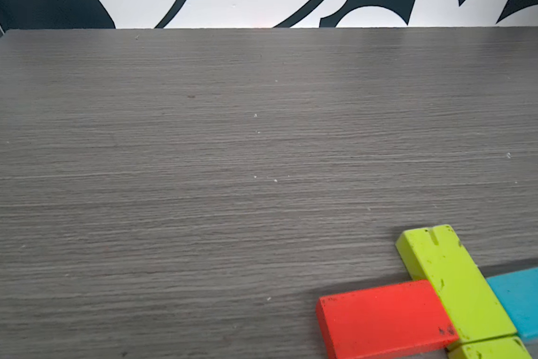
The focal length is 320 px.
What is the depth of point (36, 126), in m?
0.27
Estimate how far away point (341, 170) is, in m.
0.24
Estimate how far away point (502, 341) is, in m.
0.15
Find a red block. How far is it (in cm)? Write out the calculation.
Pixel: (383, 328)
Edge pixels: (322, 335), (445, 310)
Span in the image = √((445 − 322)² + (335 − 310)²) = 126 px
Actual span ≈ 6.5 cm
Distance = focal length × actual span ÷ span in the image = 320 × 6.5 ÷ 126 = 16.5 cm
